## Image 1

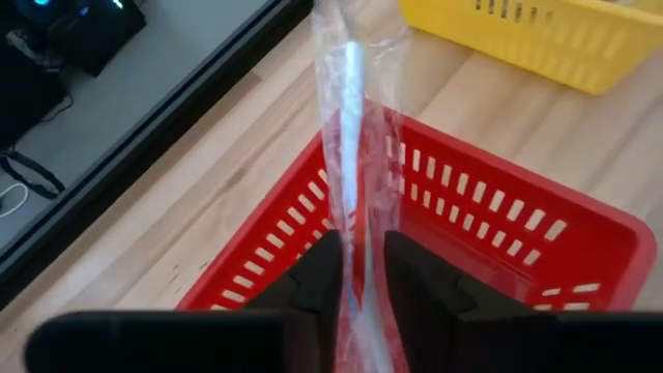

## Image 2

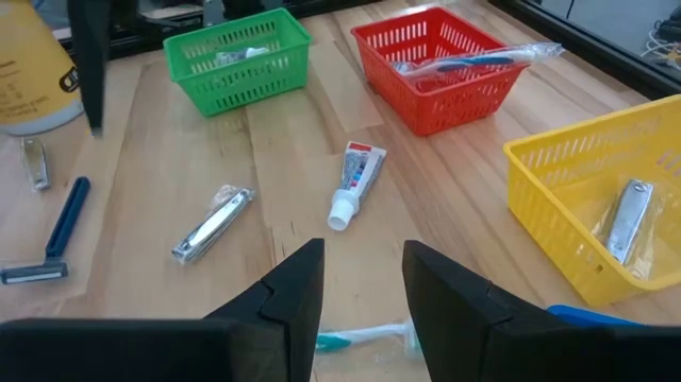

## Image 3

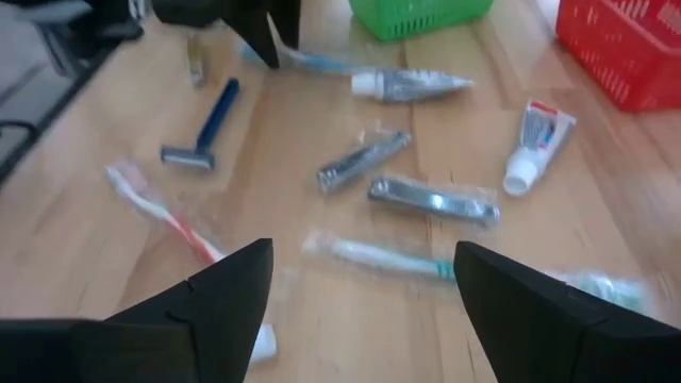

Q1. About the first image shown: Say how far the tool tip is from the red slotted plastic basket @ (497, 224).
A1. 5.9 cm

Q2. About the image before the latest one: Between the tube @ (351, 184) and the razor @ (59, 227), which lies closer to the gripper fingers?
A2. the tube

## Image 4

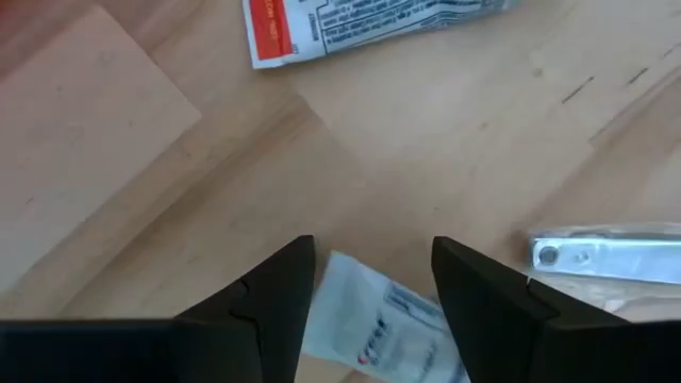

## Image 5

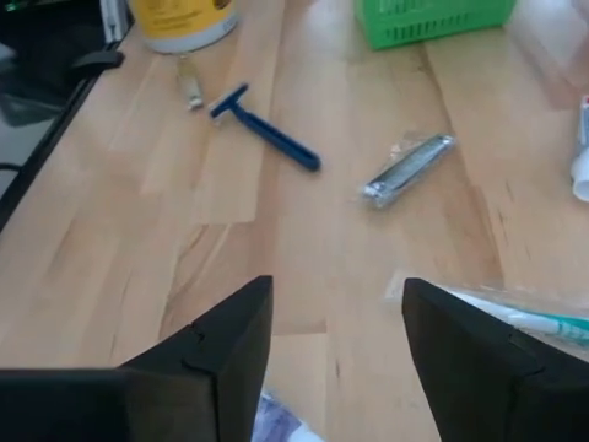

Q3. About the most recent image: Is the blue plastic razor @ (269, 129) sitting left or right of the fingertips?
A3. left

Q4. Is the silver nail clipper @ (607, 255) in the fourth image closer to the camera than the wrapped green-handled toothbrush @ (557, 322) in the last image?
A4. yes

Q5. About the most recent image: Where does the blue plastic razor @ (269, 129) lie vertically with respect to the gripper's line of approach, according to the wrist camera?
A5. 1.6 cm up

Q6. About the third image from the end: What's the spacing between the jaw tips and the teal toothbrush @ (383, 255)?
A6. 9.1 cm

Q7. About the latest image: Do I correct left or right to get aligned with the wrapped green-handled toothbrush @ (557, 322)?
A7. right

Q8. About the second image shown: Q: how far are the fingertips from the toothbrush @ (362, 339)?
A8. 11.8 cm

